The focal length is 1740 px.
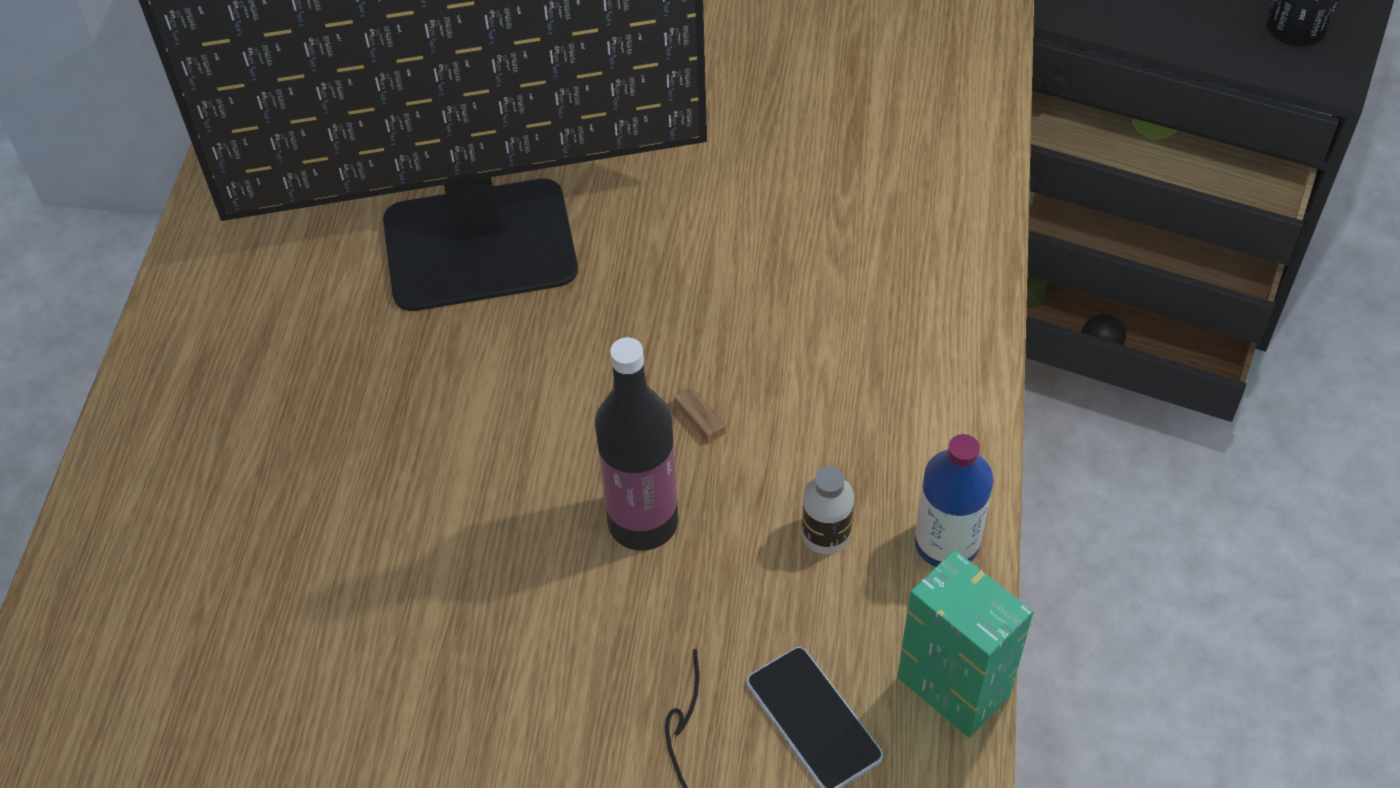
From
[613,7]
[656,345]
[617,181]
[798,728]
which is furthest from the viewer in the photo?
[617,181]

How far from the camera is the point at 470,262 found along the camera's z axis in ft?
6.751

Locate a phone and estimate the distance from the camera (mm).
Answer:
(814, 719), 1708 mm

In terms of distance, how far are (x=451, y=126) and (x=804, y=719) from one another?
2.460 feet

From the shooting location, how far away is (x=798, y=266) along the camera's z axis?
6.743 feet

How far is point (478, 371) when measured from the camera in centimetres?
197.6

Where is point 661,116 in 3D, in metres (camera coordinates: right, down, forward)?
(-0.044, -0.314, 1.965)

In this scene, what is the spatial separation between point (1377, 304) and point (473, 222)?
1.563 m

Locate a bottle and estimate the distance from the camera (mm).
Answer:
(827, 511), 1764 mm

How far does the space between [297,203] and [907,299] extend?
707 mm

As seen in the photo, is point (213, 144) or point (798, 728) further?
point (213, 144)

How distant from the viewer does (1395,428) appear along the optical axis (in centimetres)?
267.4

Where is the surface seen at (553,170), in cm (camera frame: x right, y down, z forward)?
(-18.2, -27.7, 215.4)

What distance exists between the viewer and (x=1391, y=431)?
267.1 cm

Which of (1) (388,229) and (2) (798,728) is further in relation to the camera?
(1) (388,229)

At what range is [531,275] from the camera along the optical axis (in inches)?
80.47

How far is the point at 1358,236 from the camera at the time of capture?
2899mm

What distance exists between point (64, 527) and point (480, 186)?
0.594 meters

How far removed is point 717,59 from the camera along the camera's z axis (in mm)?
2262
